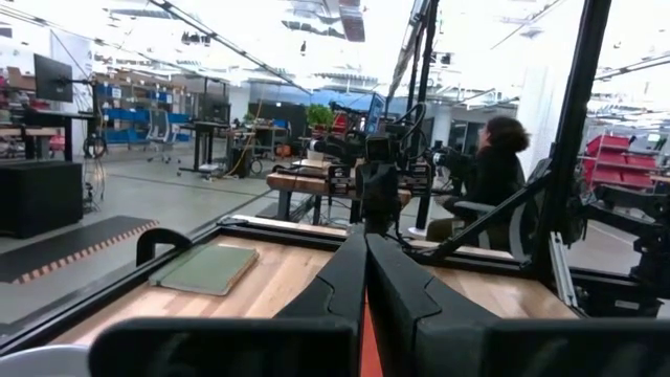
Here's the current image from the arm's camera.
Prompt: depth from camera for pixel (x=237, y=310)
(Unit: meters)
Response: 0.49 meters

Prompt: Give me the depth of pixel (x=58, y=303). (Unit: meters)
Response: 1.88 meters

Prompt: Pixel (x=76, y=213) is how far from the camera? (Unit: meters)
Response: 3.10 meters

Prompt: Estimate depth: pixel (x=183, y=305). (Unit: meters)
Response: 0.48 meters

Prompt: Please report the distance between the lens and pixel (x=114, y=262). (Unit: meters)
Response: 2.45 meters

Prompt: I'm trying to figure out how much farther back pixel (x=172, y=193) is than pixel (x=611, y=194). Any idea? (Unit: meters)
Response: 3.65 meters

Prompt: What's the as-the-crow-flies distance from pixel (x=611, y=194) to pixel (x=114, y=262)? (Unit: meters)
Response: 2.86 meters

